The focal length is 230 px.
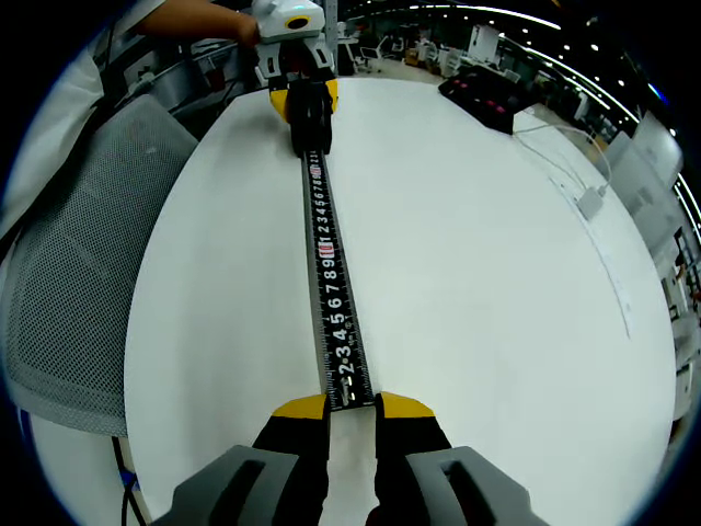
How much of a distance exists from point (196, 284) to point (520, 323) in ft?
0.829

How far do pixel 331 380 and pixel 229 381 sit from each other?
69 mm

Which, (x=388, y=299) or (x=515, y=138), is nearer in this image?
(x=388, y=299)

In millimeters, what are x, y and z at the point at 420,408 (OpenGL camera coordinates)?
(27, -53, -82)

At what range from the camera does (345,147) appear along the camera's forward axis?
22.9 cm

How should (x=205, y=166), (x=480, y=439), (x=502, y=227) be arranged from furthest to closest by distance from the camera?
(x=205, y=166), (x=502, y=227), (x=480, y=439)

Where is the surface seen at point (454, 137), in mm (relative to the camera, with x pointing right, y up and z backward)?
(135, 191, -250)

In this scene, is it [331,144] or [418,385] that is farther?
[331,144]

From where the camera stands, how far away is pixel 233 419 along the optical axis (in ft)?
0.368

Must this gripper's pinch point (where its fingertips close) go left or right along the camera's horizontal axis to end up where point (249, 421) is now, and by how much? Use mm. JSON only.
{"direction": "left", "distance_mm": 68}

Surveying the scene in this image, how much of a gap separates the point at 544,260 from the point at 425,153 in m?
0.171

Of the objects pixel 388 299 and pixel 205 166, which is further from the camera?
pixel 205 166

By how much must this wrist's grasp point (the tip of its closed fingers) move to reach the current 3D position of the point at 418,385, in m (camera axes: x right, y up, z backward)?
(0.035, -0.003, -0.001)

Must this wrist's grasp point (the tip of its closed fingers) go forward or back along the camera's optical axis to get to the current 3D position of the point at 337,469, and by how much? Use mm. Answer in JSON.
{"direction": "back", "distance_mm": 24}

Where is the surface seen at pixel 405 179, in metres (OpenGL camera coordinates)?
(0.050, 0.095, -0.203)

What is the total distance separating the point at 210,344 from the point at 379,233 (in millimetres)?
147

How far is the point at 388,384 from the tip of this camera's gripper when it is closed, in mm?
16

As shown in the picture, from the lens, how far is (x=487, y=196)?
0.200 meters

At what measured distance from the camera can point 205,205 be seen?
7.43 inches

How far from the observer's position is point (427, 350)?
13.6cm

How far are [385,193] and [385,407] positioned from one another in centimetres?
16.7

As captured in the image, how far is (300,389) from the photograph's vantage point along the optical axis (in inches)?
4.88

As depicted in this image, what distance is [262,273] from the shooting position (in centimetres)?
15.7

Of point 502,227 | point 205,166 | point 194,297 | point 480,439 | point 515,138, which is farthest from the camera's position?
point 515,138

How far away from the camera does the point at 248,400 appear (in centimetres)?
11.9

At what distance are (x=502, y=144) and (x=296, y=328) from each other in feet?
1.241

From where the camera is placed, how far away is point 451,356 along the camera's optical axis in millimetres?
133
